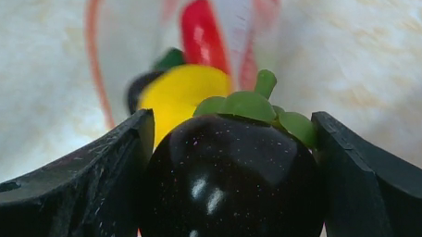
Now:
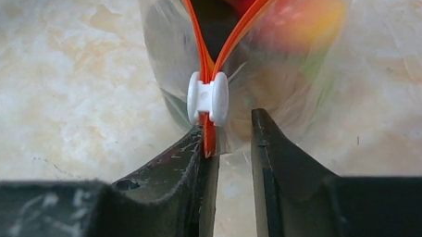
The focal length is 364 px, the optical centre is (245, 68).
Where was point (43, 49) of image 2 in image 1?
[71, 136]
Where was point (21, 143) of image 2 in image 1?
hidden
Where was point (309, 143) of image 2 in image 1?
hidden
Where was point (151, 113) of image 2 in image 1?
hidden
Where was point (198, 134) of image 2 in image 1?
on the gripper
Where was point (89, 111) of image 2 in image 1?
hidden
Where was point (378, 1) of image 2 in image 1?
[326, 37]
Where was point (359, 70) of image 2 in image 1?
[318, 104]
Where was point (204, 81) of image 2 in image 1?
moved
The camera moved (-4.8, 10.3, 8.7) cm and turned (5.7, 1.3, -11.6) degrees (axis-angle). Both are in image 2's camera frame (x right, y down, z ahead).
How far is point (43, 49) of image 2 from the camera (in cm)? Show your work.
In image 1: (71, 136)
Lens distortion: small
With the camera's turn undone = (71, 136) rotated by (-5.7, -1.3, 11.6) degrees = (43, 136)
Parallax in y = 136 − 49 = 87 px
Pixels from centre = 136 − 68 = 68 px
Depth = (focal length × move down − pixels from centre × move ahead) ÷ parallax = (364 × 10.3 − 68 × 8.7) ÷ 87 = (3749.2 − 591.6) ÷ 87 = 3157.6 ÷ 87 = 36.3 cm
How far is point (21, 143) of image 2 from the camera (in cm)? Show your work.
In image 1: hidden, so can't triangulate
Estimated depth ≈ 31.2 cm
